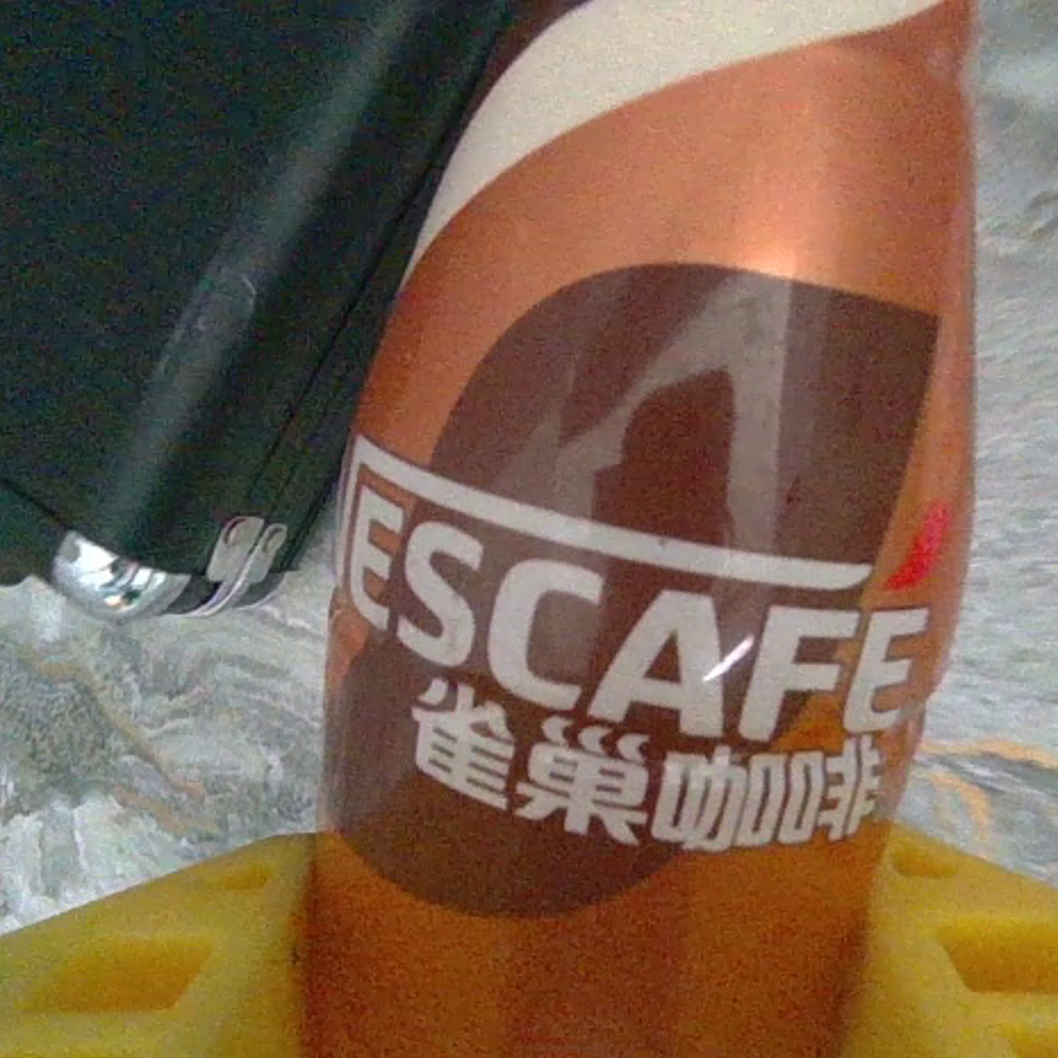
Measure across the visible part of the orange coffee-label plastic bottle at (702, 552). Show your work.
Actual size ≈ 4.6 cm
Edge pixels: (341, 516), (962, 578)
Apparent size = √((962 - 341)² + (578 - 516)²) = 624 px
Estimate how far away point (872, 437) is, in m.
0.057
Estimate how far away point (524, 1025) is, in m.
0.064
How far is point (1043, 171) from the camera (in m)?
0.180
